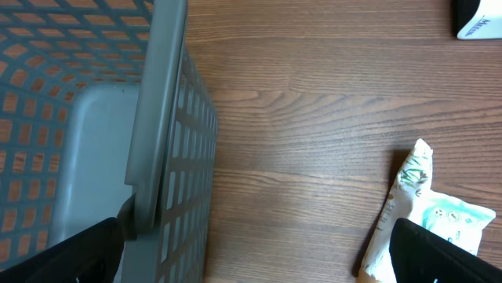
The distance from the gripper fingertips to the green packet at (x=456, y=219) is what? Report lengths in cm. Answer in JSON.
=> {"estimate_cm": 35}
